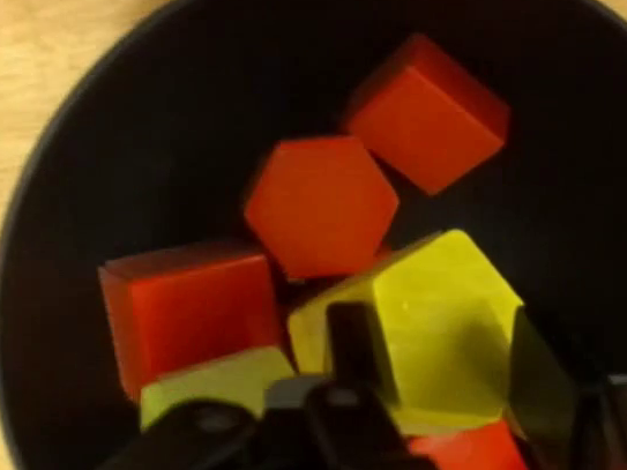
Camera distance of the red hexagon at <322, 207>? around 211 mm
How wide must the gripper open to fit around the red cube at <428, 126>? around 35 mm
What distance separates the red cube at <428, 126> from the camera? around 209 mm
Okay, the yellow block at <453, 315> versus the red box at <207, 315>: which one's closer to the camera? the yellow block
